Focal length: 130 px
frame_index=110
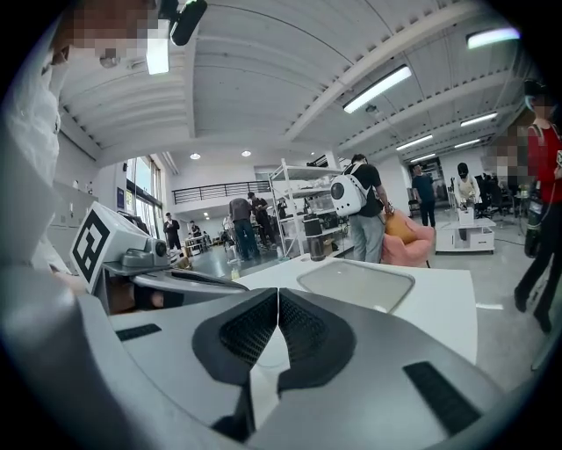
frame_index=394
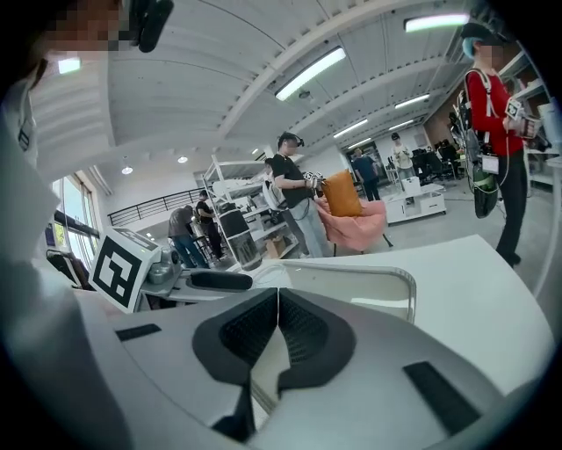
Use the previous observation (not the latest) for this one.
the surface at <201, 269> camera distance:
2.92 metres
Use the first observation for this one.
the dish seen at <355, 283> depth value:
0.38 metres
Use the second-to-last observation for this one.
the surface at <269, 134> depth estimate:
2.62 metres
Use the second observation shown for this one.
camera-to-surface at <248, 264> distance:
0.47 metres
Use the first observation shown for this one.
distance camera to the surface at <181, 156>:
5.64 metres
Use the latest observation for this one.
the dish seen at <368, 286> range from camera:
0.19 metres
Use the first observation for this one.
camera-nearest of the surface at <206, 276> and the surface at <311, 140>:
the surface at <206, 276>
